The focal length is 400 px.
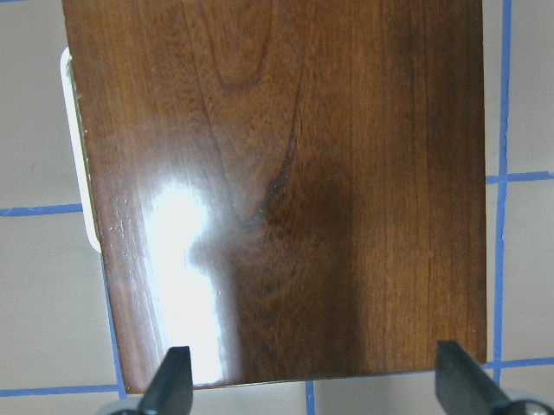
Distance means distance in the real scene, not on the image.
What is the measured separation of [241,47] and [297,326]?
0.189 m

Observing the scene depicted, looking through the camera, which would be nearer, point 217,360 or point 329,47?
point 329,47

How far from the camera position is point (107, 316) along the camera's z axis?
503 mm

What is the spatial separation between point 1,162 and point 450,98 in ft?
1.612

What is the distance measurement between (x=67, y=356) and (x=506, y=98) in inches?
24.46

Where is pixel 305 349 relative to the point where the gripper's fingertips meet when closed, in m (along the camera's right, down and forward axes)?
(0.006, 0.042, 0.123)

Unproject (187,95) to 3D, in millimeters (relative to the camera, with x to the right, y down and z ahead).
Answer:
(-59, -73, 256)

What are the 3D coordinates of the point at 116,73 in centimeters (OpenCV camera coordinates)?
(-10.3, -8.6, 25.4)

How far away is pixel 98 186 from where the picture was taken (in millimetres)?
264

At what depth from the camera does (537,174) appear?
1.553 feet

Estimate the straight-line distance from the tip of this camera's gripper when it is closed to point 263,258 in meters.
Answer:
0.117

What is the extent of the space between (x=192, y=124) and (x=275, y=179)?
0.211 feet

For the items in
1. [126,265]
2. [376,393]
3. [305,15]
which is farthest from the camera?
[376,393]

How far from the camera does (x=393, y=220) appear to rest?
0.268m

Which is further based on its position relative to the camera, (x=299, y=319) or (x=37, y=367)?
(x=37, y=367)

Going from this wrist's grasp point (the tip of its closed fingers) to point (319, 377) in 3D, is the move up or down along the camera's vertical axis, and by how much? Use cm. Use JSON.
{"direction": "down", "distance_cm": 6.3}

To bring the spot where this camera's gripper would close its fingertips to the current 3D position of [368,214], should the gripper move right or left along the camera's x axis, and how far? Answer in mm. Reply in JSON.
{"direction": "right", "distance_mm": 47}

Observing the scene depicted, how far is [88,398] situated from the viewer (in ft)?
1.709

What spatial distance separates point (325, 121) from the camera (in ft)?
0.846

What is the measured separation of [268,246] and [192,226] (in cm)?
5.3

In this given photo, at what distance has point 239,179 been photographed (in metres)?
0.264

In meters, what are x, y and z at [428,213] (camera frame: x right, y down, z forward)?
(0.099, 0.003, 0.268)

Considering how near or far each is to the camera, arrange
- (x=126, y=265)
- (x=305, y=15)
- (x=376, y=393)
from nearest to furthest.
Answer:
(x=305, y=15), (x=126, y=265), (x=376, y=393)

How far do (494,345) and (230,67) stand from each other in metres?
0.473

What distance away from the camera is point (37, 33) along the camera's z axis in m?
0.454

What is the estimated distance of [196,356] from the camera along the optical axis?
284mm
